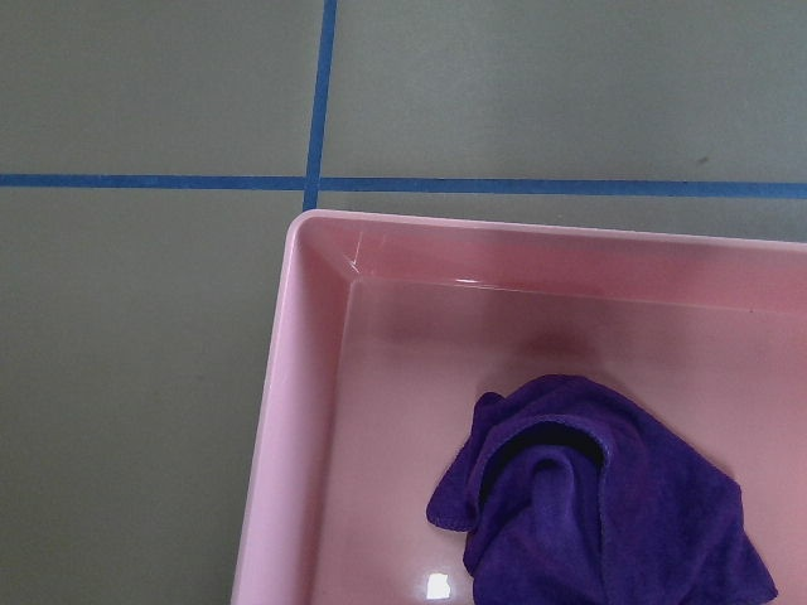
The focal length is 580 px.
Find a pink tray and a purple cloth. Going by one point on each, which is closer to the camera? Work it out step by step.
Pink tray: at (407, 315), depth ≈ 38.0 cm
Purple cloth: at (584, 504), depth ≈ 29.5 cm
Depths: 29.5 < 38.0
Answer: purple cloth
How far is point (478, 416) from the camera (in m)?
0.341
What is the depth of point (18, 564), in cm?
38.4
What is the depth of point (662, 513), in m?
0.323
